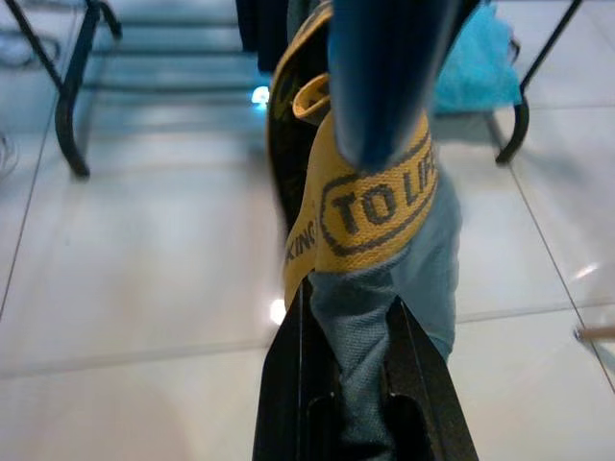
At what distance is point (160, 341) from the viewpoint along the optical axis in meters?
0.72

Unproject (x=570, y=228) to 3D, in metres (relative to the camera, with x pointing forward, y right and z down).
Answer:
(0.927, 0.633, 0.005)

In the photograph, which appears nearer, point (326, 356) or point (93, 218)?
point (326, 356)

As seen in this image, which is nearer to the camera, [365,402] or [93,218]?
[365,402]

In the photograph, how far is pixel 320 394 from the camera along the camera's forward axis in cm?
6.7

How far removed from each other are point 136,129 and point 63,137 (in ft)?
0.57

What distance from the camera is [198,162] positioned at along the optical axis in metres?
0.88

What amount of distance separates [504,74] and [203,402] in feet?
3.02

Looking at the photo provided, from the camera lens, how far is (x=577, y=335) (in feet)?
2.63

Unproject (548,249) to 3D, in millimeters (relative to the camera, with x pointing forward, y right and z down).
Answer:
(898, 562, 54)

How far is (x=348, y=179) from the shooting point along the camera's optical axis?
6.4 centimetres

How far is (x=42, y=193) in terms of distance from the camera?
81.1 centimetres

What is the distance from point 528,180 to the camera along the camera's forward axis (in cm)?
99.0

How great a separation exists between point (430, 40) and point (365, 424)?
0.07 m

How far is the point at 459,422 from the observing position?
6.3 centimetres

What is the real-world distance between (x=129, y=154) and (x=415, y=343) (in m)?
0.92

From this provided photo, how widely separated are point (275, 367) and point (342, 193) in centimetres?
3.4

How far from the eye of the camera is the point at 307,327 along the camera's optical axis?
2.86 inches

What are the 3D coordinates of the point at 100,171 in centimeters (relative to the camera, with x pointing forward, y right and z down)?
(84.6, -45.1, -11.9)

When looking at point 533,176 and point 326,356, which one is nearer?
point 326,356

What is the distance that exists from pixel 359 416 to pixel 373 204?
0.04 metres
